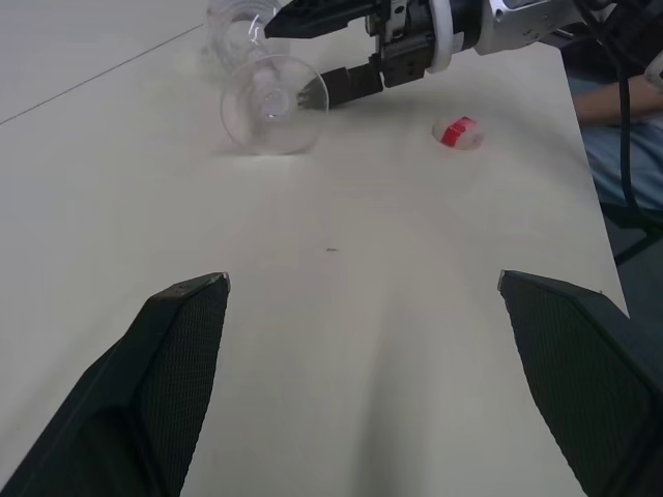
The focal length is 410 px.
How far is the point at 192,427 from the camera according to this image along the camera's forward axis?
0.075m

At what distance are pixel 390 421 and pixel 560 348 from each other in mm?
102

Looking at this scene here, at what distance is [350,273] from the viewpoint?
8.36 inches

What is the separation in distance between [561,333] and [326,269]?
0.466 ft

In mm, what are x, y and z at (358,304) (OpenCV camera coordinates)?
(12, 26, 200)

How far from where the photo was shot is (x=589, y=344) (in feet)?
0.226

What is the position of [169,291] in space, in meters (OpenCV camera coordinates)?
(-0.033, 0.008, 0.083)

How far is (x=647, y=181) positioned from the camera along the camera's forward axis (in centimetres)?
88.4

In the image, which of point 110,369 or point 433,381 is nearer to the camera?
point 110,369

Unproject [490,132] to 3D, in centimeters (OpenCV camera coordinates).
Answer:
(12.9, -9.8, 33.7)

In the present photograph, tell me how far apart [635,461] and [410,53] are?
26.6cm

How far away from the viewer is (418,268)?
0.222 meters

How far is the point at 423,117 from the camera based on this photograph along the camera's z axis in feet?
1.098

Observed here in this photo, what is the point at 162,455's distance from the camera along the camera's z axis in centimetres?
6.4

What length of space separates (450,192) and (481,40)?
11.0 centimetres

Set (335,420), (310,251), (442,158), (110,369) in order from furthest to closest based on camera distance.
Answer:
(442,158) > (310,251) > (335,420) > (110,369)

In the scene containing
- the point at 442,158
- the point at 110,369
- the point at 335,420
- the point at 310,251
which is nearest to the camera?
the point at 110,369

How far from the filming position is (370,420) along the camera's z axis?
162 mm

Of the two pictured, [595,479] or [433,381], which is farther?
[433,381]

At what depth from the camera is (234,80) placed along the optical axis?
27.9cm

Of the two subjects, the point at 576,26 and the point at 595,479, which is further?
the point at 576,26

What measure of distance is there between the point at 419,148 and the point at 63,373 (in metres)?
0.253

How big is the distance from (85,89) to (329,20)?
0.590 ft
